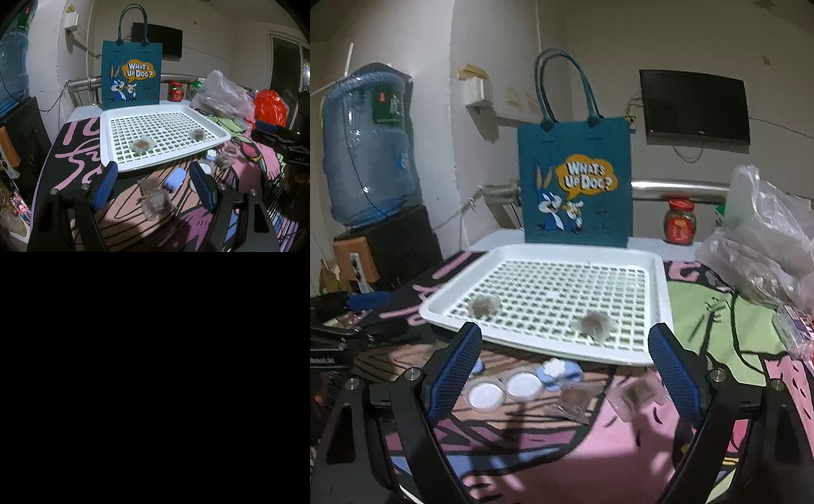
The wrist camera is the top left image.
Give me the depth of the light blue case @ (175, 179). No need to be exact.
17 cm.

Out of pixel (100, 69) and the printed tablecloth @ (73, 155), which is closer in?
The printed tablecloth @ (73, 155).

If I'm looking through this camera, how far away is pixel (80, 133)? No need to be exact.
30 cm.

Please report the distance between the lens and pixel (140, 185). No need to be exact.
18 cm.

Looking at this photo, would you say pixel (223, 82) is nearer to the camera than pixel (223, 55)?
Yes.

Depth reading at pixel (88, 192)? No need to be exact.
6 cm.

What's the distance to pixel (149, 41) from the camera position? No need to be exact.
126 cm.

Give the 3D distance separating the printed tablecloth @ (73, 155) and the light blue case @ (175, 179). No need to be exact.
22 cm.

